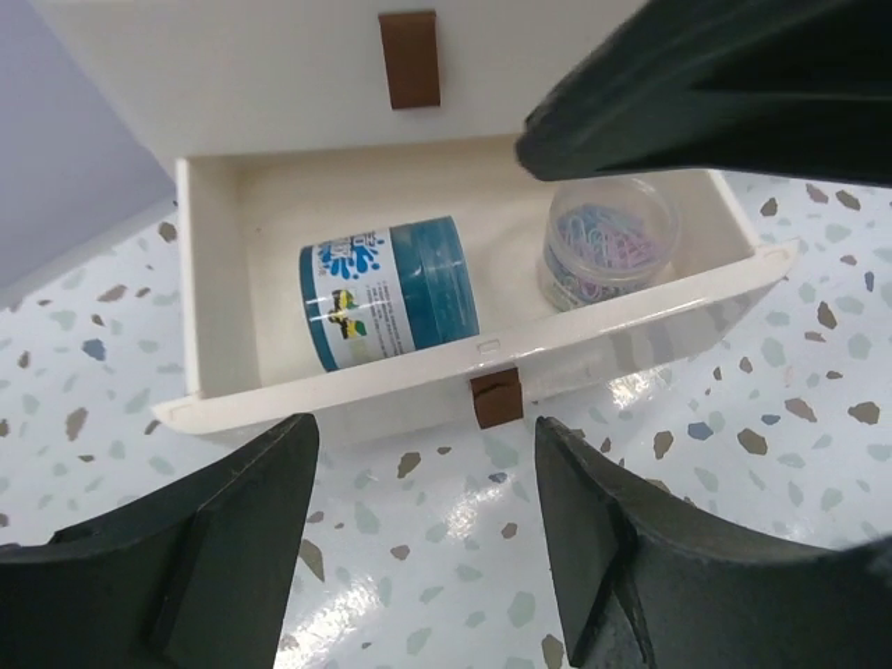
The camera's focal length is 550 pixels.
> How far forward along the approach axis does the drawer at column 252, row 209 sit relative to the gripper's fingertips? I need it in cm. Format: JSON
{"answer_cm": 19}
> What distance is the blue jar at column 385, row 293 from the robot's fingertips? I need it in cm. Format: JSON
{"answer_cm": 9}
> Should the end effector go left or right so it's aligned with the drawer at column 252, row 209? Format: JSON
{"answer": "left"}
